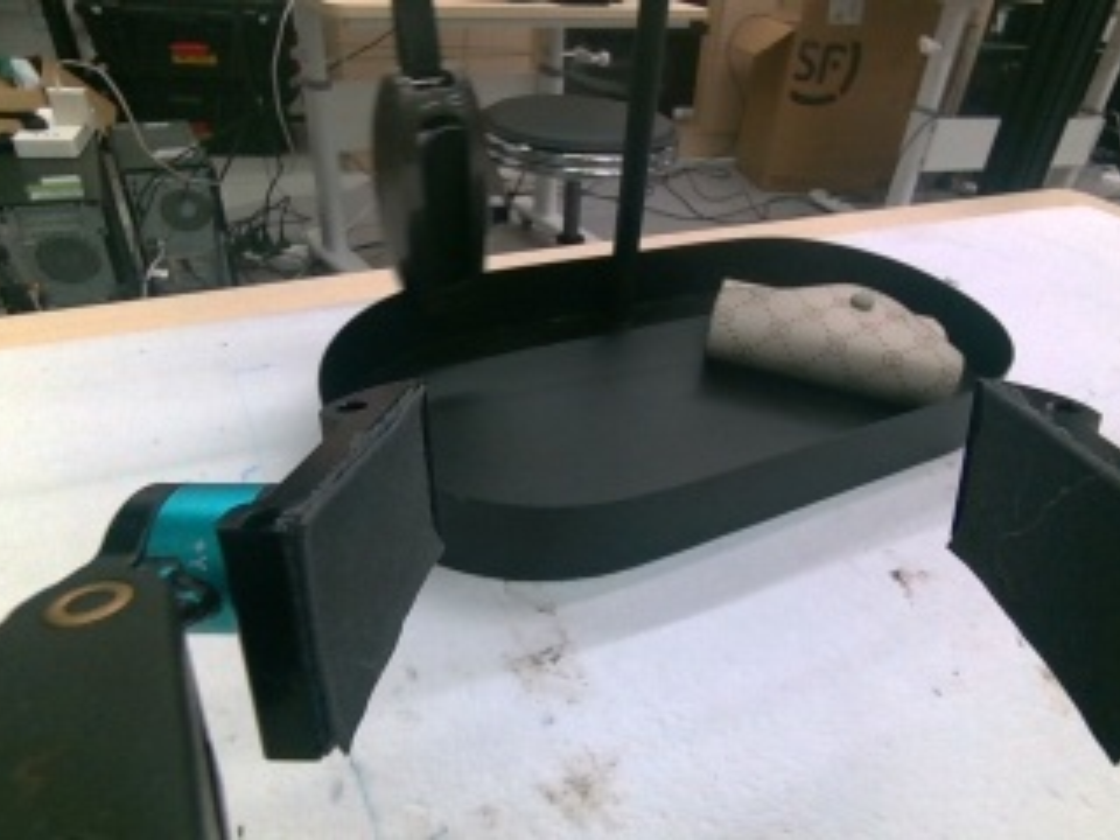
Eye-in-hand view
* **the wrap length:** 107 mm
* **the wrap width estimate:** 44 mm
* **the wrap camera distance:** 320 mm
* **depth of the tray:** 302 mm
